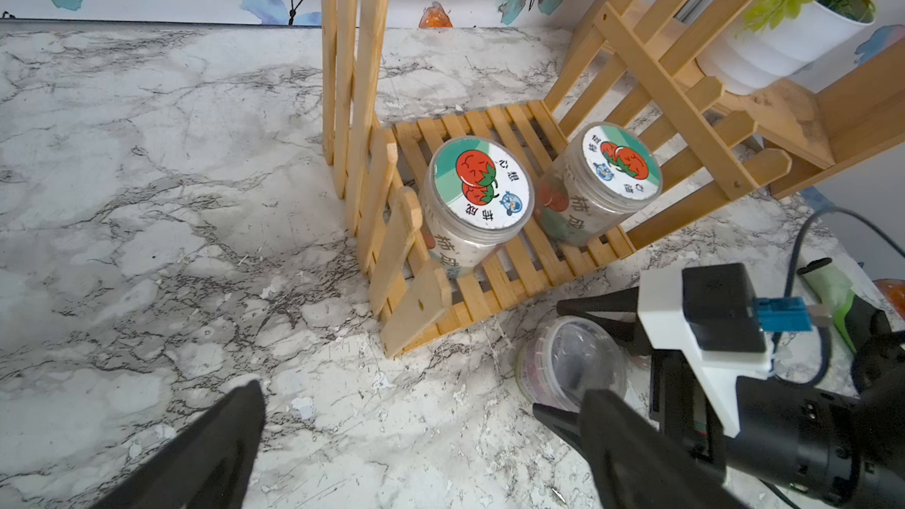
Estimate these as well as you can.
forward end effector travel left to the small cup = 12.0 cm
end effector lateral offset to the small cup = 11.2 cm to the right
